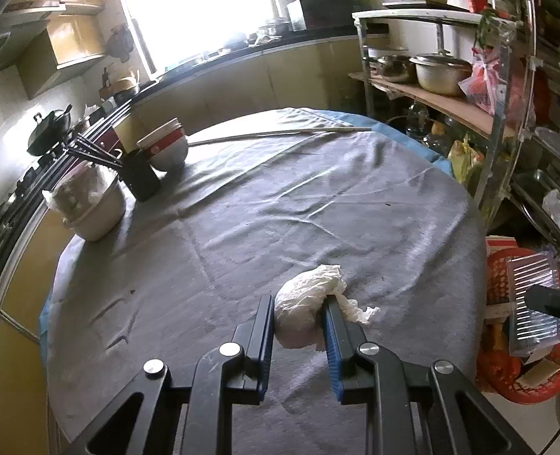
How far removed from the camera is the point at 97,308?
31.8 cm

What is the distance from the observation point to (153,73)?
159.1 centimetres

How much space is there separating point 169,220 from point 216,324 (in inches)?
9.32

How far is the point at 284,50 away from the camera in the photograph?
4.036ft

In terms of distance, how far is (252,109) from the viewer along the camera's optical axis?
144.5 cm

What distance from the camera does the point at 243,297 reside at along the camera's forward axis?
0.900 ft

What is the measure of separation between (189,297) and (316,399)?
0.641 ft

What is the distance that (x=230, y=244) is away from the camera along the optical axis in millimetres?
338

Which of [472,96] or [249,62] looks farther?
[249,62]

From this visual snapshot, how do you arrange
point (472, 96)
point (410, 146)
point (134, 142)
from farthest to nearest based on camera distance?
point (134, 142) > point (472, 96) > point (410, 146)

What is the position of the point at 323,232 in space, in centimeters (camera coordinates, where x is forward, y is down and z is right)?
(31.1, 0.7, 5.5)

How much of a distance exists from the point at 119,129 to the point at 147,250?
3.528ft

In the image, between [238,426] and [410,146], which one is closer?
[238,426]

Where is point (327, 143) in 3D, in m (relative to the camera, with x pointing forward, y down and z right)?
(0.464, -0.165, 0.091)

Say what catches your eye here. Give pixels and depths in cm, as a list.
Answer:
- gray tablecloth (254, 212): 37.2 cm
- crumpled white tissue wad (310, 305): 10.6 cm

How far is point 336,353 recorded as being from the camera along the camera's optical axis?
7.6cm

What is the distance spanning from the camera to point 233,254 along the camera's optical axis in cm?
32.5

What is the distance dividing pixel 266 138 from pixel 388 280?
1.395 ft
